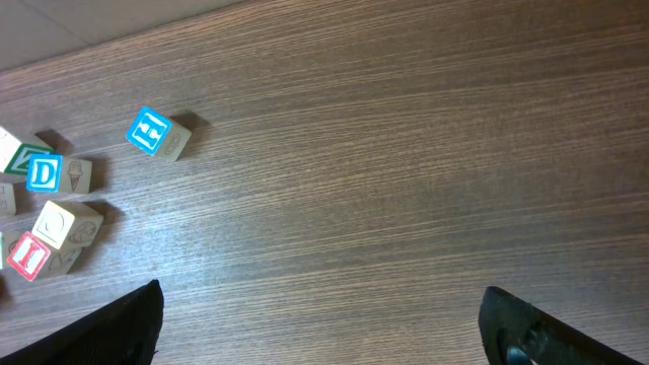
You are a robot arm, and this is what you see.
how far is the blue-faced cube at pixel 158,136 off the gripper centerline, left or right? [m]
0.125 metres left
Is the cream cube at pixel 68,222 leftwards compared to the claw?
Yes
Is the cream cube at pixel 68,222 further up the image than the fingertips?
Yes
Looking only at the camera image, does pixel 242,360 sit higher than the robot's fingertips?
No
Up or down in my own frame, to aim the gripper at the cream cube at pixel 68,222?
Down
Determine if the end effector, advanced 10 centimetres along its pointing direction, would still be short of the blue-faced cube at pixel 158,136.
Yes
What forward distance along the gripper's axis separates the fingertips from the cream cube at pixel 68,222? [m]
0.144 metres
